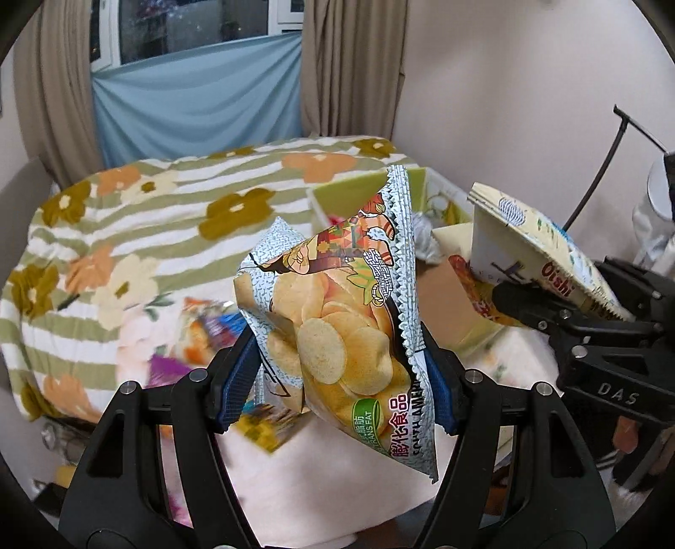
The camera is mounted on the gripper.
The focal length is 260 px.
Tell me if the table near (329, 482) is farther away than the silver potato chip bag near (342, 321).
yes
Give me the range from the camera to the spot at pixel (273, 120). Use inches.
50.2 in
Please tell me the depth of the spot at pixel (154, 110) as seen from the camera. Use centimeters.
93.5 cm
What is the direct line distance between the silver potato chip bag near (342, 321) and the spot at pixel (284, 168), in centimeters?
101.9 cm
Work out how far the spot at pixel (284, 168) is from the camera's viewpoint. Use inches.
39.3 in
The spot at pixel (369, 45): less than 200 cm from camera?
yes
